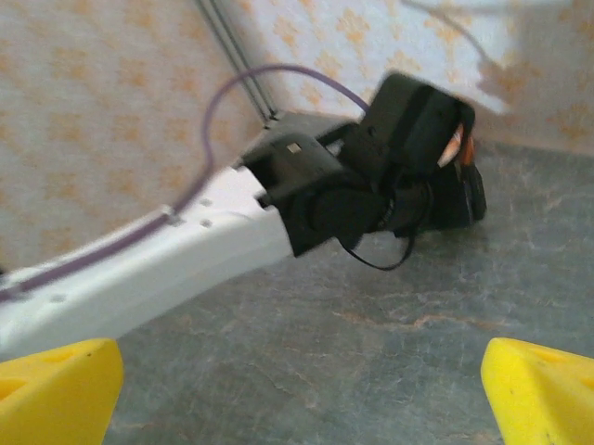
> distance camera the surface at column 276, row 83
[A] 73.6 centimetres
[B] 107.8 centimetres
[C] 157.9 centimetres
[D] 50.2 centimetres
[A]
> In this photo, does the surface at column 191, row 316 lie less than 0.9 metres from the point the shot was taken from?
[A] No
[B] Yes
[B]
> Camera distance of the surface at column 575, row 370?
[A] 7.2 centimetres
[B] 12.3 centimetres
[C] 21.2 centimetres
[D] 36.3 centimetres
[A]
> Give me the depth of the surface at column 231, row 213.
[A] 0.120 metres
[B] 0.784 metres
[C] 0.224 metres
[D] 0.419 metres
[C]
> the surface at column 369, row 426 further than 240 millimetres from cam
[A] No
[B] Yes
[B]
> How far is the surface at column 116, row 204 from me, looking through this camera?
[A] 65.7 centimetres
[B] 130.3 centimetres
[A]
